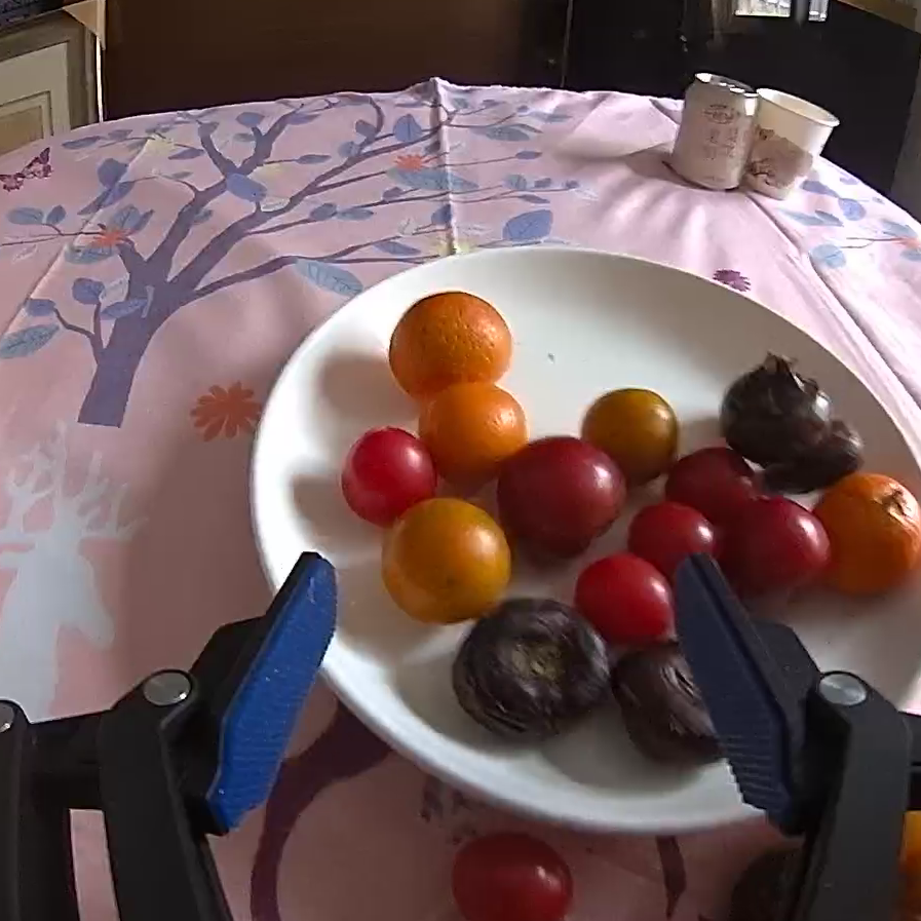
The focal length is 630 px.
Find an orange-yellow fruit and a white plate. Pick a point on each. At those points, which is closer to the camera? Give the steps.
Orange-yellow fruit: pixel (452, 336), depth ≈ 22.4 cm
White plate: pixel (595, 321), depth ≈ 30.2 cm
Compare the depths: 22.4 < 30.2
Closer: orange-yellow fruit
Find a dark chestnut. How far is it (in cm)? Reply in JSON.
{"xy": [532, 669], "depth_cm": 15.8}
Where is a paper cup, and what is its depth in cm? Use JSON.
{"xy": [789, 136], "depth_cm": 45.7}
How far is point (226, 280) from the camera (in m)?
0.316
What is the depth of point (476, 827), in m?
0.148
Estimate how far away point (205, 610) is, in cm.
18.5
